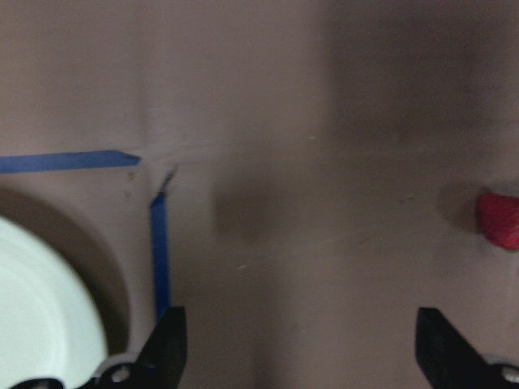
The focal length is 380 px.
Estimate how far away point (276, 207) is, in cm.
21.9
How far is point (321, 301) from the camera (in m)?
0.229
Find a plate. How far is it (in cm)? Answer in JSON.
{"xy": [41, 323], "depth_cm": 21.2}
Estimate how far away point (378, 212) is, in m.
0.226
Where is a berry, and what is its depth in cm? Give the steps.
Position in the image: (499, 219)
Edge pixels: (497, 194), (497, 245)
Size in the image = 245 - 194 = 51 px
Real size ~ 3.2 cm
Depth = focal length * real size / size in the image = 380 * 3.2 / 51 = 23.8 cm
